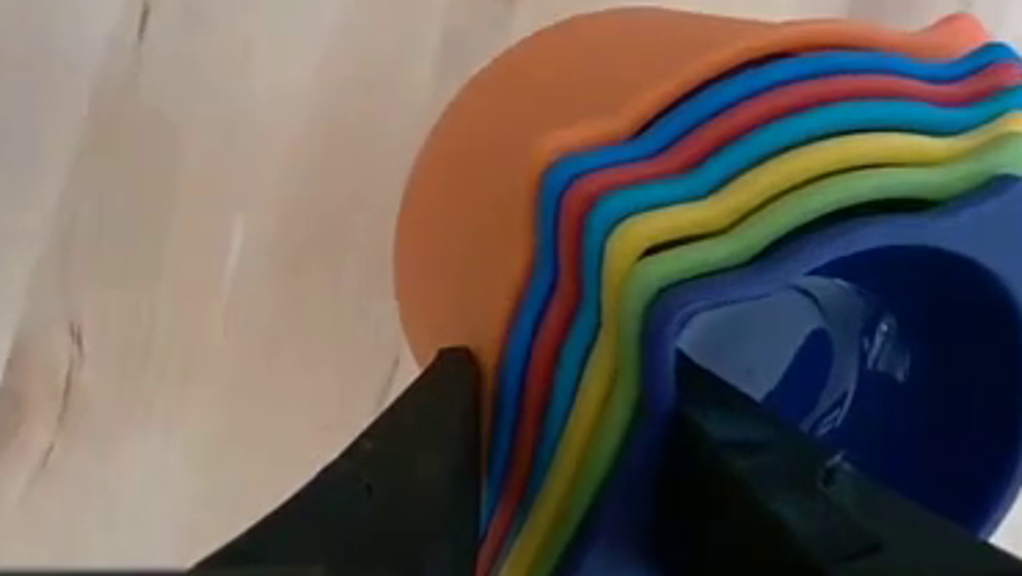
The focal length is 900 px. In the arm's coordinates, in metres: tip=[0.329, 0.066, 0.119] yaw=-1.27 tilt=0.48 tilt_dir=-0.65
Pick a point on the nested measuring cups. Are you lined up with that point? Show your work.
Nested measuring cups: pixel (764, 252)
Going straight down, the gripper lands at: (317, 257)
Gap right in the image: about 0.010 m
Gap up in the image: about 0.018 m
Image right, in the arm's axes = (cos(yaw), sin(yaw)) = (cos(-1.27), sin(-1.27)) = (0.296, -0.955)
Image up, in the arm's axes = (-sin(yaw), cos(yaw)) = (0.955, 0.296)
Move = gap right * image right + gap up * image up = 0.010 * (0.296, -0.955) + 0.018 * (0.955, 0.296) = (0.020, -0.004) m
Target = tip + move = (0.329, 0.066) + (0.020, -0.004) = (0.349, 0.062) m
Length of the move = sqrt(0.020^2 + (-0.004)^2) = 0.02040 m
Lined up (within 0.02 m)? 0.02040 >= 0.02, so no
